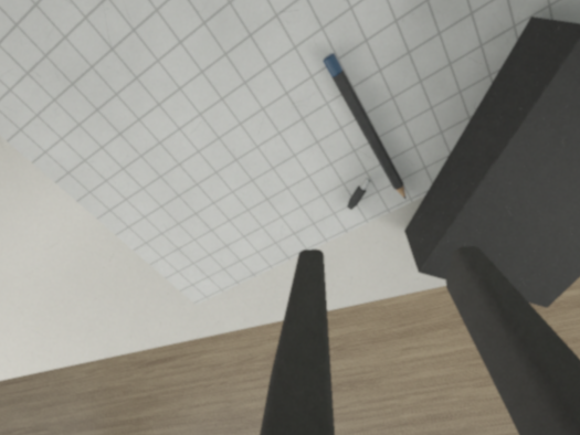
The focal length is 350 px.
**I'm wondering how far the pencil at (364, 121) is from the box at (551, 160). Use m.**
0.13

**Measure the spot at pixel (370, 353) to the plug at (358, 194), straight line. Use m.**
1.34

**If I'm looking through this camera, how far away is the spot at pixel (442, 371)? Use m.**
1.50

**Please tell me the depth of the spot at pixel (370, 353) as seen from the camera. Use m.**
1.46

**If I'm looking through this camera, how far away is the plug at (358, 194)? Use m.**
0.31

